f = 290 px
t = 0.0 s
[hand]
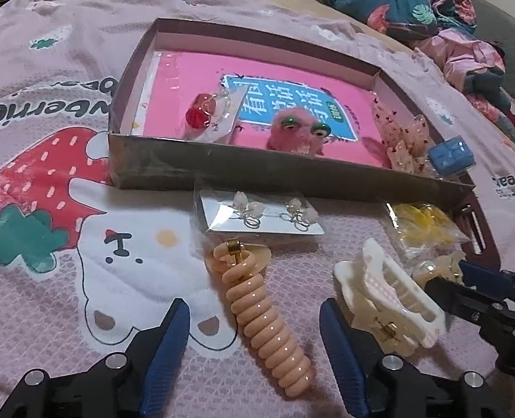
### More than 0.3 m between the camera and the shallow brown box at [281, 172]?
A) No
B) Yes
A

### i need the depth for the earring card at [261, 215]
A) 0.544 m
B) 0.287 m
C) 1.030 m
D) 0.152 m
D

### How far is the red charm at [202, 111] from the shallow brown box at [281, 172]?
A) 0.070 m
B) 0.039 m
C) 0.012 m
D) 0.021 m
A

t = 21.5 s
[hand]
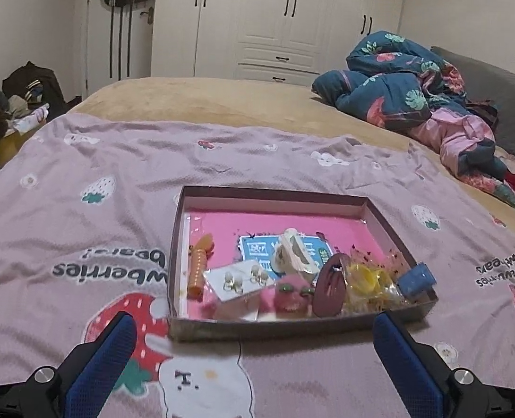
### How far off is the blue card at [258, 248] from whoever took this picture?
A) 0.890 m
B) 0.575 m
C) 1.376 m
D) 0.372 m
D

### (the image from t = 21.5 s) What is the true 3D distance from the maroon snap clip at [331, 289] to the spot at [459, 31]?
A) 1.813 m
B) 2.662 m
B

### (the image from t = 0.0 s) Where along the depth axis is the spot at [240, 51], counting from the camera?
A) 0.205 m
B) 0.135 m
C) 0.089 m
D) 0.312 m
D

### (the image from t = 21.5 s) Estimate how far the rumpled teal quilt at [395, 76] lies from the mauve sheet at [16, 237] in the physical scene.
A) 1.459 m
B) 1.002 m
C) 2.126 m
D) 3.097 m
A

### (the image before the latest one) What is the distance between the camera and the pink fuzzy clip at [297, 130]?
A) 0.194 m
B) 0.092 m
A

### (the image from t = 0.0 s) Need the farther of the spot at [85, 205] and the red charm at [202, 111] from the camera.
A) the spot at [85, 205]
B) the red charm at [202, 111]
B

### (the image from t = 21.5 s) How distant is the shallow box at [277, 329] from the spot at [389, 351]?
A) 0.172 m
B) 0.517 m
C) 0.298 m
A

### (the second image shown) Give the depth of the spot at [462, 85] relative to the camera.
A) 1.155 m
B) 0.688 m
A

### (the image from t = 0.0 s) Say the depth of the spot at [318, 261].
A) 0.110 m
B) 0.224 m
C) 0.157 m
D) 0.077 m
C

